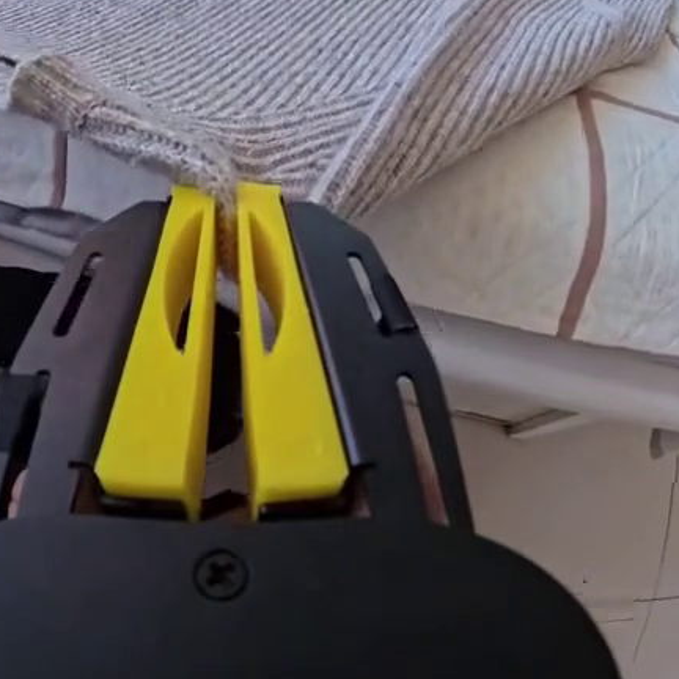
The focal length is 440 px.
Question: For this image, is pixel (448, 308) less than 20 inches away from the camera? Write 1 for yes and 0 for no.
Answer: 1

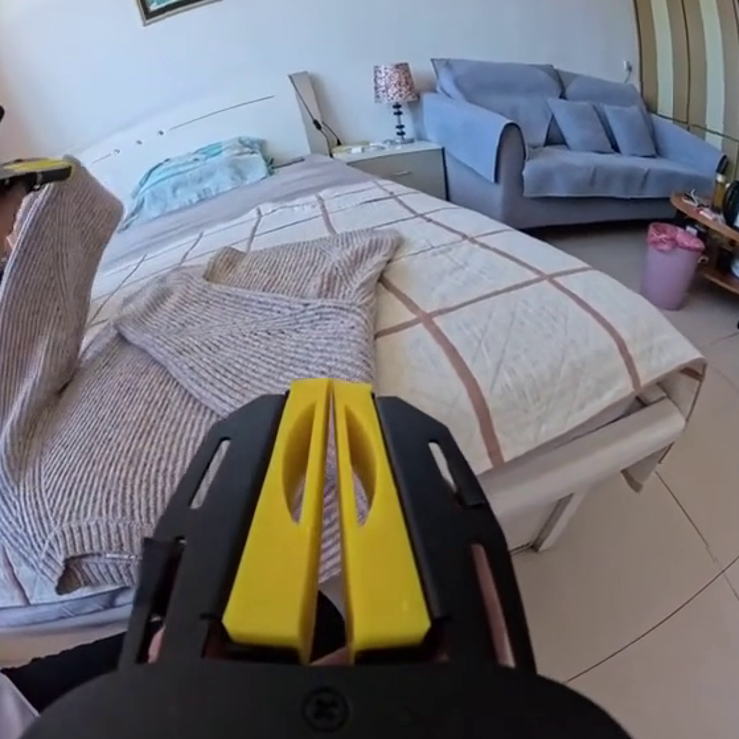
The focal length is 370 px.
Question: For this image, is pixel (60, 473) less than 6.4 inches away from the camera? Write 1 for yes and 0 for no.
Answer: 0

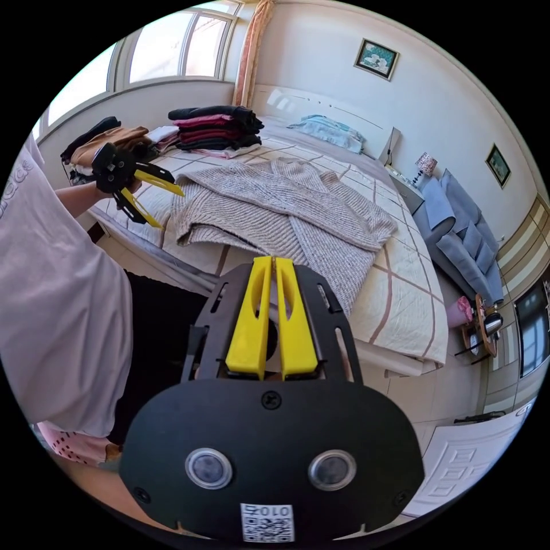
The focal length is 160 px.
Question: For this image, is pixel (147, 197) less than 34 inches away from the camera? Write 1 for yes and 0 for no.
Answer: 1

